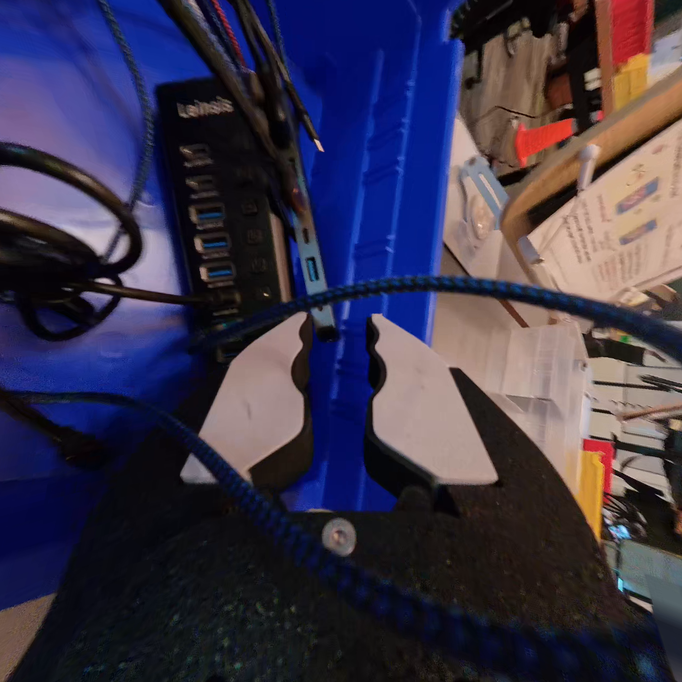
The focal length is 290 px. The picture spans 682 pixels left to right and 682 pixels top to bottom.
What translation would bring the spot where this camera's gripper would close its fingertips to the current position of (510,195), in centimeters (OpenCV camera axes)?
(13.7, -10.6, 8.7)

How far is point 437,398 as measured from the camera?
0.267ft

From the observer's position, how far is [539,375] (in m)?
0.498

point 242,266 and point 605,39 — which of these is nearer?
point 242,266

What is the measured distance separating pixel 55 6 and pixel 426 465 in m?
0.218

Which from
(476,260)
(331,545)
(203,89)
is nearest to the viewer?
(331,545)

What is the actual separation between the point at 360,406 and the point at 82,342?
0.430ft

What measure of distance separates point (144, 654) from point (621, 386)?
20.285 feet

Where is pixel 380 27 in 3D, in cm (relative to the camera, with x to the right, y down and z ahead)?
(2.4, -18.6, 17.0)

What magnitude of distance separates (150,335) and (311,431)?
11.4 cm

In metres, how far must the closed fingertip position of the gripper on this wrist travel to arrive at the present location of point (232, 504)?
0.097

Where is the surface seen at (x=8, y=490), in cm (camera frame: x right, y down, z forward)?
(-12.6, 5.7, 10.8)

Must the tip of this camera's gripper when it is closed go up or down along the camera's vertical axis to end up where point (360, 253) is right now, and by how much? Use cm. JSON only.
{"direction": "up", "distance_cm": 4.1}

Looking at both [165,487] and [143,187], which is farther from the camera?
[143,187]

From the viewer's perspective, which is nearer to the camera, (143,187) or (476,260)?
(143,187)

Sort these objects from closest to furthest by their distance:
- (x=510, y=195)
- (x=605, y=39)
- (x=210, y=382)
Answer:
(x=210, y=382) < (x=510, y=195) < (x=605, y=39)

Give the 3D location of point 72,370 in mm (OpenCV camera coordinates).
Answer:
(-116, 13, 123)

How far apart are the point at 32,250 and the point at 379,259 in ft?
0.440

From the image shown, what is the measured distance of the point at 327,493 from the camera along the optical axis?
158 mm

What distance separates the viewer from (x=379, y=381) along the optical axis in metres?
0.101

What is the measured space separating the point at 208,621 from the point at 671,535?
3.803 meters

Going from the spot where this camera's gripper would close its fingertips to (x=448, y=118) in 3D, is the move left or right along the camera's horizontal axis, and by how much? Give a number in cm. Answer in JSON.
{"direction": "right", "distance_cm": 5.6}

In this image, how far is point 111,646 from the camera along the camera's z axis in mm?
38

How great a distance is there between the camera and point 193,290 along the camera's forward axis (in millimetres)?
141

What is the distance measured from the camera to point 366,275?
0.163 meters

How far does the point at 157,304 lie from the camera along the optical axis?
0.475 feet

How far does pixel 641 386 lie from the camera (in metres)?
3.337
